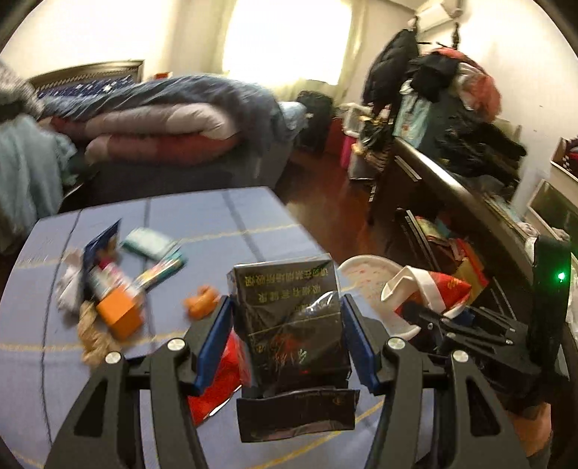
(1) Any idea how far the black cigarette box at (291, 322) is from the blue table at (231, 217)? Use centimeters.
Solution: 32.1
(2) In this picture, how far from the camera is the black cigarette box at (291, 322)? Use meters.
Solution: 0.105
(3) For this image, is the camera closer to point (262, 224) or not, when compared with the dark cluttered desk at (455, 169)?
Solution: Yes
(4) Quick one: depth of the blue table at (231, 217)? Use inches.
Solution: 15.8
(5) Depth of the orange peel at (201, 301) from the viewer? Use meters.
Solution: 0.226
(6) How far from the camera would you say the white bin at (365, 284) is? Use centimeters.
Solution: 55.7
